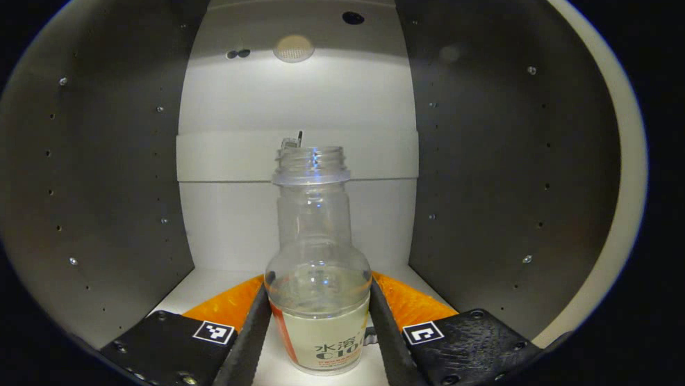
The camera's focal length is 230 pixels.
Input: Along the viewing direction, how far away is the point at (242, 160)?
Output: roughly 10.4 inches
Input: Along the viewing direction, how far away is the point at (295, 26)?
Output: roughly 9.8 inches
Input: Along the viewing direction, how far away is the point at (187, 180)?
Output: roughly 10.2 inches
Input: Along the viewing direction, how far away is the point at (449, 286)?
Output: roughly 8.7 inches
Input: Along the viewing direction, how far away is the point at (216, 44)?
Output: roughly 9.1 inches
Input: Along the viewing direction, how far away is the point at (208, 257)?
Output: roughly 11.3 inches
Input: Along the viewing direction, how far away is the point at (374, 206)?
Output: roughly 11.8 inches
